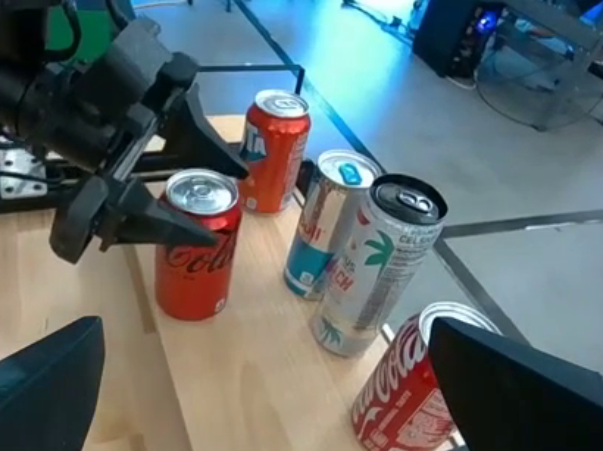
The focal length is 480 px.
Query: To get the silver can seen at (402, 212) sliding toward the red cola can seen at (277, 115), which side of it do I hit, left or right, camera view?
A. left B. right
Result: B.
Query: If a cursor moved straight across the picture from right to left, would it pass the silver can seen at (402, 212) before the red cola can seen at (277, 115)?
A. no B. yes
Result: B.
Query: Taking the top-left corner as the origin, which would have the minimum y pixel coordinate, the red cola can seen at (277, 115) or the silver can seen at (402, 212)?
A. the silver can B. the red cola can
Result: B.
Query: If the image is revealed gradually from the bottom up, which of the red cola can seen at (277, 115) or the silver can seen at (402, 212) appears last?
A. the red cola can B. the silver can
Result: A.
